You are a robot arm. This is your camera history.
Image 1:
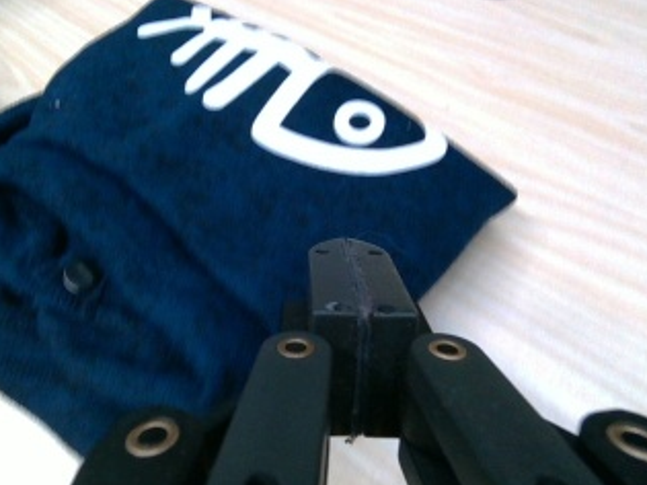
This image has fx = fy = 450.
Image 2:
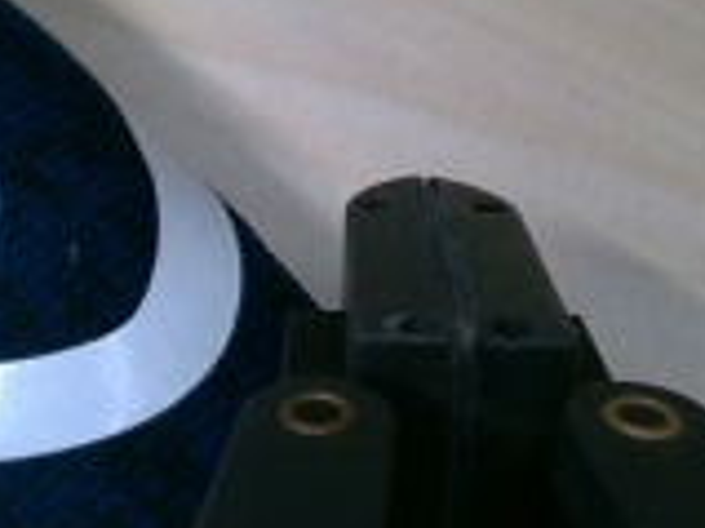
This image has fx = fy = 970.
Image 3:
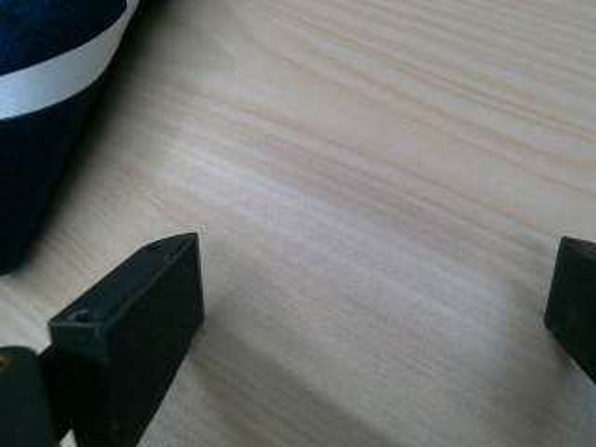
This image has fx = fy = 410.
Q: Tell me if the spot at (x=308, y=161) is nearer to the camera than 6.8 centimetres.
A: no
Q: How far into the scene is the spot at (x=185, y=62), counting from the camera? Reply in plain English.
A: That's 15.1 centimetres.
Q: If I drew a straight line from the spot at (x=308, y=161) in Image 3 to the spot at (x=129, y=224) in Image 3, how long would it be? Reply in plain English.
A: Somewhere around 5.6 centimetres.
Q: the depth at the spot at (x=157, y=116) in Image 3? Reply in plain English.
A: It's about 14.1 centimetres away.
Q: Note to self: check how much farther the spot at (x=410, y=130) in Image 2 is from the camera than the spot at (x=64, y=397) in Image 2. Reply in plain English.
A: It's 5.4 centimetres deeper.
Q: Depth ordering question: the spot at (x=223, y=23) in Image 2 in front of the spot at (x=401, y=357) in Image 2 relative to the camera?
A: no
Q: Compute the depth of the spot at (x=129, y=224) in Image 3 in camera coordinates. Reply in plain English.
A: 12.3 centimetres.
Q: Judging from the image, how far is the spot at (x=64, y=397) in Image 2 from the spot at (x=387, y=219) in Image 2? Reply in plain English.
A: I'd say 3.5 centimetres.
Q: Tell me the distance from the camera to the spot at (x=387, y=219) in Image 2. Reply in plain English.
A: The depth is 9.6 centimetres.
